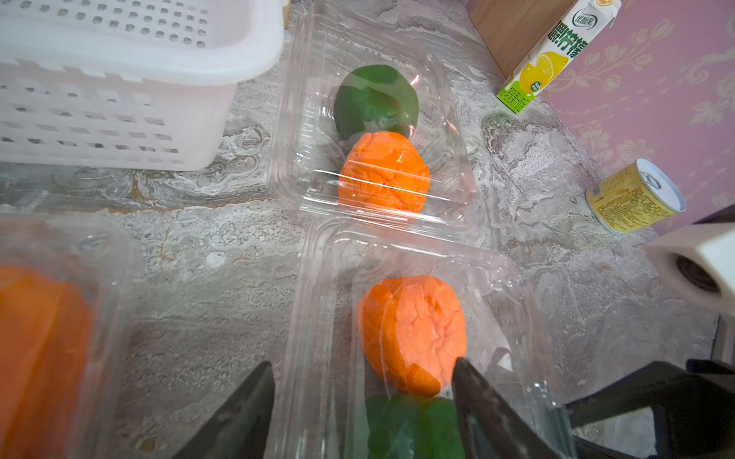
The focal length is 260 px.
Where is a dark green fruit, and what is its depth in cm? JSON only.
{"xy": [376, 101], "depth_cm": 20.0}
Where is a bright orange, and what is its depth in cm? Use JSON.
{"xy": [409, 310], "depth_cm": 13.9}
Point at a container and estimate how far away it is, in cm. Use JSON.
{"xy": [338, 42], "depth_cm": 31.2}
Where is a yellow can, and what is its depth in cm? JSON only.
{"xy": [636, 198], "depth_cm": 31.5}
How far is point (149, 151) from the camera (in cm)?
14.2
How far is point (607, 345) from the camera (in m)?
0.254
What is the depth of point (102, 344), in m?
0.126
